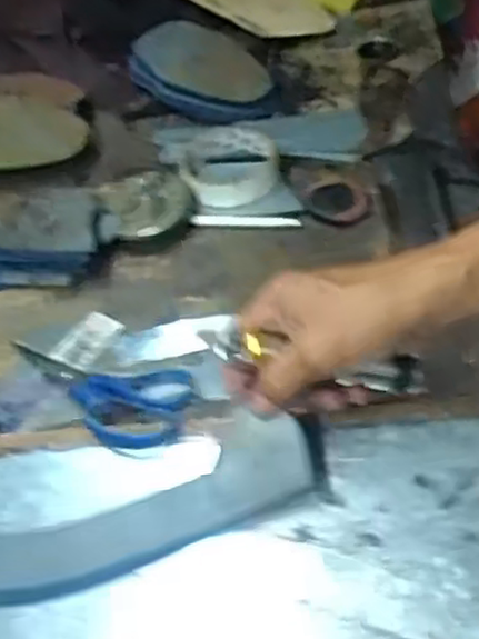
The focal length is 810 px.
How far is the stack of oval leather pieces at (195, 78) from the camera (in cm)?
82.4
